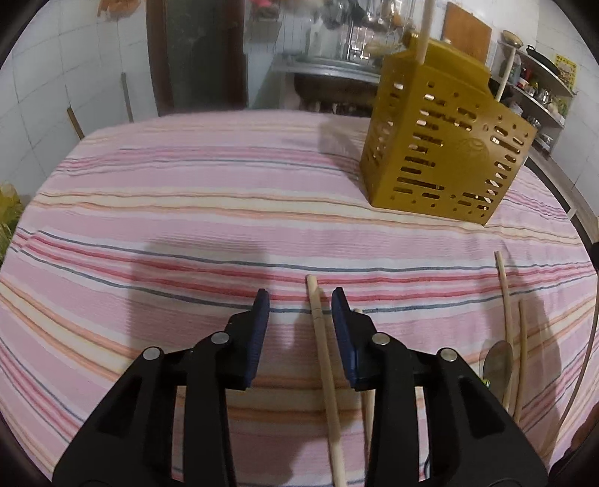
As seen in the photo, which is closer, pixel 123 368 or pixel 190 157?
pixel 123 368

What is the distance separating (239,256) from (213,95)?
1.515 meters

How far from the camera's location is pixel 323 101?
884 millimetres

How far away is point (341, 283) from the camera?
14.6 cm

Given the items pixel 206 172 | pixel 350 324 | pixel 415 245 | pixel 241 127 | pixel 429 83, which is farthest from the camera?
pixel 241 127

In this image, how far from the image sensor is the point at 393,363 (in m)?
0.059

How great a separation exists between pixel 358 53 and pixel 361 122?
3.733 ft

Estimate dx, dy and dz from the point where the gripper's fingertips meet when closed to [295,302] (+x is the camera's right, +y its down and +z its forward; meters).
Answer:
(-0.002, 0.003, 0.005)

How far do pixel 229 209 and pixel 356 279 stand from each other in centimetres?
11.0

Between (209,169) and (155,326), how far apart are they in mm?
154

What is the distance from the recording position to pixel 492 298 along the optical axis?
0.460 ft

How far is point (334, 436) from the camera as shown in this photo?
87 mm

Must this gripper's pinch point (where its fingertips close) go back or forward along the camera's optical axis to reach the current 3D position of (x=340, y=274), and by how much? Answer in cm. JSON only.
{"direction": "forward", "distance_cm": 2.0}

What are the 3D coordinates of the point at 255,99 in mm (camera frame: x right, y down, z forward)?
(-281, -885, 1265)

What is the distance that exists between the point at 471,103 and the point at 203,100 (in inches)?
62.32

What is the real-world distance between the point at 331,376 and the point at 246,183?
0.546 feet

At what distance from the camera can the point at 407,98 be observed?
4.87 inches

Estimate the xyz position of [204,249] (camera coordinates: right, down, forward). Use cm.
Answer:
(-6.6, 0.8, 15.2)

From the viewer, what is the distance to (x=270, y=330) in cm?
12.3

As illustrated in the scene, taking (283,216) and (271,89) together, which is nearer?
(283,216)

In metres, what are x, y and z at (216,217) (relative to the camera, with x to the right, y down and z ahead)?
(-0.065, -0.017, 0.171)

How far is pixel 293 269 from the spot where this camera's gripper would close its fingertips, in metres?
0.025

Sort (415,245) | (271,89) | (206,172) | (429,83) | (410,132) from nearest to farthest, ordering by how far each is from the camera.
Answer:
(429,83)
(410,132)
(415,245)
(206,172)
(271,89)

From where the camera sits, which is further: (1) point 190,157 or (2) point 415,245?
(1) point 190,157

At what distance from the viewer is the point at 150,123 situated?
283 millimetres

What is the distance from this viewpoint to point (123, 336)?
0.104m

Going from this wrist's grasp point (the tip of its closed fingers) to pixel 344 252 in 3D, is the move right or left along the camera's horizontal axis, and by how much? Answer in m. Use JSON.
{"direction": "right", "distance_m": 0.032}
